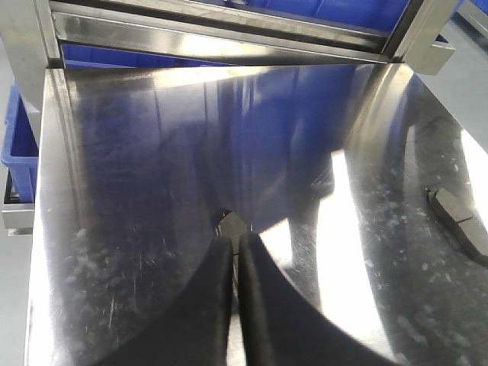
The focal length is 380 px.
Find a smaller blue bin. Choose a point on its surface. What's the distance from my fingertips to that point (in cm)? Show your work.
Where the fingertips would meet: at (236, 260), depth ~ 12.0 cm
Smaller blue bin: at (19, 152), depth ~ 79.6 cm
Ahead = object depth - fingertip depth = 79.6 - 12.0 = 67.6 cm
Right of the fingertips ~ -45.3 cm
Down from the fingertips ~ -6.0 cm
Straight-line distance = sqrt(ahead**2 + right**2 + down**2) = sqrt(67.6**2 + (-45.3)**2 + (-6.0)**2) = 81.6 cm
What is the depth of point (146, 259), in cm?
36.4
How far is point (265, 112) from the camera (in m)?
0.541
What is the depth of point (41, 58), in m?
0.518
